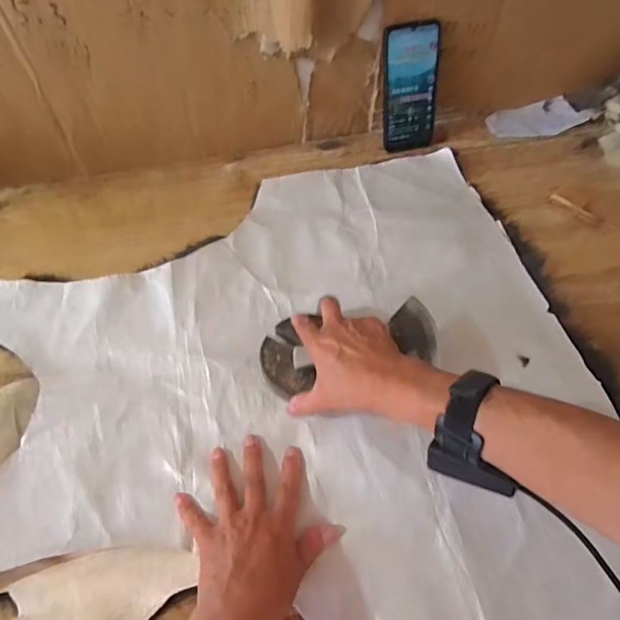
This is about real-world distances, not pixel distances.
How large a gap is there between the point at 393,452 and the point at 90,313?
35.7 cm

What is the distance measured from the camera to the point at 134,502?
0.404 meters

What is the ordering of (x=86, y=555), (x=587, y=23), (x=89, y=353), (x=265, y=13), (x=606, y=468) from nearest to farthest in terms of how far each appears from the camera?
(x=606, y=468)
(x=86, y=555)
(x=89, y=353)
(x=265, y=13)
(x=587, y=23)

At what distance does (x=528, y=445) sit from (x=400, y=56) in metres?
0.527

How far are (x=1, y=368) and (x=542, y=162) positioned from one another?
74.6 cm

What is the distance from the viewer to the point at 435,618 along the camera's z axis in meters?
0.349

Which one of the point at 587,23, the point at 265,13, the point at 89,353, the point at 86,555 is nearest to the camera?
the point at 86,555

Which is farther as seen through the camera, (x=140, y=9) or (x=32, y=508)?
(x=140, y=9)

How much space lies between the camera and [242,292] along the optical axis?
1.726 feet

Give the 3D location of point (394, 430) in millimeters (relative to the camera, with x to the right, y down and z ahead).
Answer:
(79, 113, 425)

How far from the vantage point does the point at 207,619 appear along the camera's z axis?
0.300m

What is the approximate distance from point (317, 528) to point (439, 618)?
11.2cm

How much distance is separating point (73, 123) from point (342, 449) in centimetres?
55.9

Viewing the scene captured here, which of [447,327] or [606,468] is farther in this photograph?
[447,327]

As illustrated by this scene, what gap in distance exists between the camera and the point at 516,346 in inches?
18.54

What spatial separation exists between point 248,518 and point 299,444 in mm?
88

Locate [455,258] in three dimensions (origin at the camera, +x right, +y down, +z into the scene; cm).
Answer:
(17.1, -6.0, 53.6)

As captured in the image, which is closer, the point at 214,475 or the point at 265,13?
the point at 214,475

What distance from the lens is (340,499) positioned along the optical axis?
40.2cm

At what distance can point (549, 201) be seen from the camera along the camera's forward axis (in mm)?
609

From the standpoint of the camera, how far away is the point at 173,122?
64.7cm

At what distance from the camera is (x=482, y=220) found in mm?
575

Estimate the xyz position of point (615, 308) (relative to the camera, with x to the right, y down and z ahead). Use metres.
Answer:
(0.343, -0.002, 0.509)
